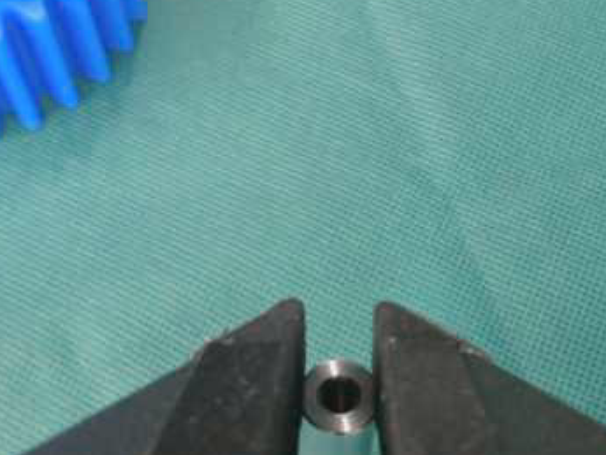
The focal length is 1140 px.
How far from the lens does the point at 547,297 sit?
0.22m

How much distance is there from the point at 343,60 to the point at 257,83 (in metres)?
0.02

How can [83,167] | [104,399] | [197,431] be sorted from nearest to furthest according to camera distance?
[197,431] < [104,399] < [83,167]

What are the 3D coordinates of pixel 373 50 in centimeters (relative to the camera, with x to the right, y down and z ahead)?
(1.6, -3.9, 25.7)

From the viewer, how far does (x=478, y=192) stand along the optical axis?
9.27 inches

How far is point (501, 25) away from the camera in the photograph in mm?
259

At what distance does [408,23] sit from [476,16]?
1.6 centimetres

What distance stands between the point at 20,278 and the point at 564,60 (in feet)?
0.41

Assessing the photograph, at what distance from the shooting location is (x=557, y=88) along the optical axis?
24.8 centimetres

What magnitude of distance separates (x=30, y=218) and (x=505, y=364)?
0.10 metres

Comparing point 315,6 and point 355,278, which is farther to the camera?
point 315,6

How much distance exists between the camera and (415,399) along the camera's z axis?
11.5cm

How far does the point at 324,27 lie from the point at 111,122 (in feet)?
0.17

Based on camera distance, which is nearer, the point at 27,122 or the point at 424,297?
the point at 424,297

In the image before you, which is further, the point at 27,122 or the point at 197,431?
the point at 27,122

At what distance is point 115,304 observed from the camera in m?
0.23

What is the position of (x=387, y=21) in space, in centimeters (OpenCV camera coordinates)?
(1.9, -4.6, 26.1)

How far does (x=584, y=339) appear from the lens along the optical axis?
0.710 ft

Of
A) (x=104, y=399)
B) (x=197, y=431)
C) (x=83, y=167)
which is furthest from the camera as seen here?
(x=83, y=167)

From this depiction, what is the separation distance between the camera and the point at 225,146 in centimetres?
24.5

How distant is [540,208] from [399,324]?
101mm

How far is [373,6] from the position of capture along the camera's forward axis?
0.866 ft

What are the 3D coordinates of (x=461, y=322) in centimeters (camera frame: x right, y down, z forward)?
(3.1, 1.8, 22.0)
